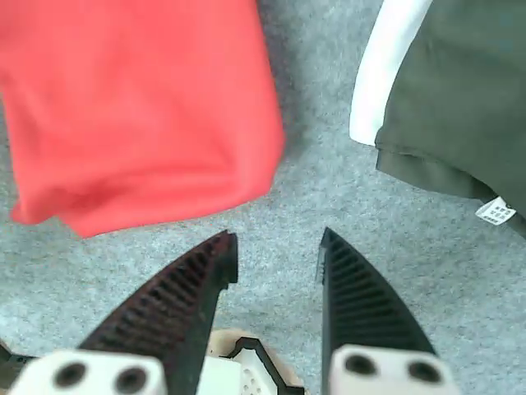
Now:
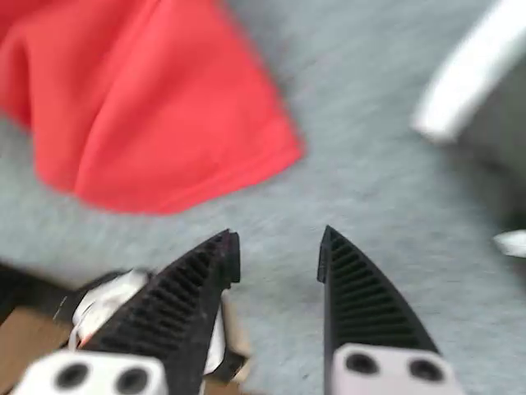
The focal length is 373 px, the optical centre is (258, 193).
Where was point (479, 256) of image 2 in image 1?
[482, 228]
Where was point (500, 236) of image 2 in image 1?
[494, 202]
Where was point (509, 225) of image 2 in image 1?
[478, 198]
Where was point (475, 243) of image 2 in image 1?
[471, 217]
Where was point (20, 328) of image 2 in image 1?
out of view
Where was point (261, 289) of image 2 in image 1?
[288, 322]
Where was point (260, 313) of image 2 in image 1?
[298, 344]
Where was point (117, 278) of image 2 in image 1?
hidden
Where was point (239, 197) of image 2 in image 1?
hidden
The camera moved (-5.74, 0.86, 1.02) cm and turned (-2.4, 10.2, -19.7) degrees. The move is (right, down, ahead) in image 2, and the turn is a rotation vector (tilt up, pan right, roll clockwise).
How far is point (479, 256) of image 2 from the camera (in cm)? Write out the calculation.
Match in image 1: (482, 228)
Lens distortion: small
With the camera's turn undone = (482, 228) rotated by (2.4, -10.2, 19.7) degrees = (380, 267)
Shift in x = 380 - 479 = -99 px
Pixels from centre = 380 - 258 = 122 px
Depth = (focal length * move right - pixels from centre * move ahead) / shift = (373 * (-5.74) - 122 * 1.02) / (-99) = (-2141.02 - 124.44) / (-99) = -2265.46 / (-99) = 22.9 cm
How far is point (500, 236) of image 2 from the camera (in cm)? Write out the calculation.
Match in image 1: (494, 202)
Lens distortion: small
With the camera's turn undone = (494, 202) rotated by (2.4, -10.2, 19.7) degrees = (398, 248)
Shift in x = 398 - 500 = -102 px
Pixels from centre = 398 - 258 = 140 px
Depth = (focal length * move right - pixels from centre * move ahead) / shift = (373 * (-5.74) - 140 * 1.02) / (-102) = (-2141.02 - 142.8) / (-102) = -2283.82 / (-102) = 22.4 cm
